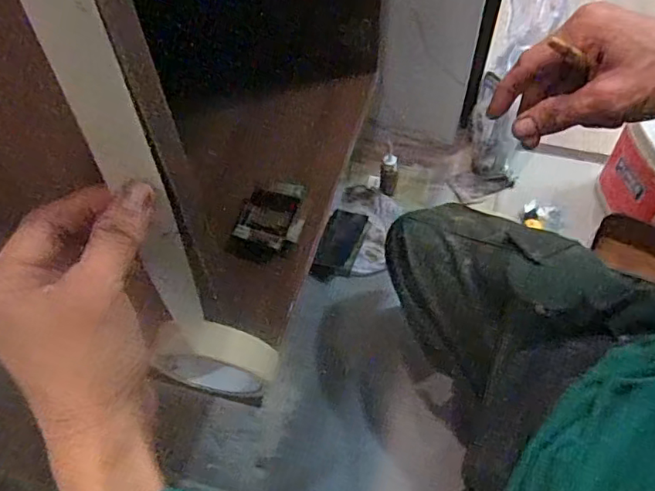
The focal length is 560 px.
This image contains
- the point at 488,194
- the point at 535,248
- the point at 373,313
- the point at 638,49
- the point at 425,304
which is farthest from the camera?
the point at 488,194

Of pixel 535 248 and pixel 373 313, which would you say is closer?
pixel 535 248

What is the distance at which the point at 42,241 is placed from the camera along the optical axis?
0.864ft

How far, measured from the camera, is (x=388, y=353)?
86.4 centimetres

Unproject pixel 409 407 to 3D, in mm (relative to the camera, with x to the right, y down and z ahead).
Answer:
(122, 240, 820)

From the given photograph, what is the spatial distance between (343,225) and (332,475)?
0.414m

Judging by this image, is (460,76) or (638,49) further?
(460,76)

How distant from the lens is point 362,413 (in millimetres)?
814

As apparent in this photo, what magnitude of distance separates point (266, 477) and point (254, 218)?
0.360 metres

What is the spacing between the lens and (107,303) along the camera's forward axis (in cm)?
24.3

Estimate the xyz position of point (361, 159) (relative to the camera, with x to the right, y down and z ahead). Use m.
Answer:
(0.068, -0.169, 1.087)

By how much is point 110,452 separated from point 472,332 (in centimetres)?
46.1

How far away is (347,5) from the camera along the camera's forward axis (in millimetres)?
853

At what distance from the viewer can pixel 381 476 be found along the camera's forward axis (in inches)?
30.19

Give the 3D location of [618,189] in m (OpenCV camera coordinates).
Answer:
(0.473, -0.091, 0.893)

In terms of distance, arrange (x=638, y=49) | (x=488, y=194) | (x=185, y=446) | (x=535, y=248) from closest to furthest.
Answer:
(x=638, y=49), (x=535, y=248), (x=185, y=446), (x=488, y=194)

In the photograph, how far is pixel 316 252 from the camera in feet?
3.115

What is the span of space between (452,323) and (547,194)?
48.5 cm

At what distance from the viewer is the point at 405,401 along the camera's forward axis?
2.708 feet

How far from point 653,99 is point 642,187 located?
622mm

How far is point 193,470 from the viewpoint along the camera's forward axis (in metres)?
0.765

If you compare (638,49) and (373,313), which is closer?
(638,49)

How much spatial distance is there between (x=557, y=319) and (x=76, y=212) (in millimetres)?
454
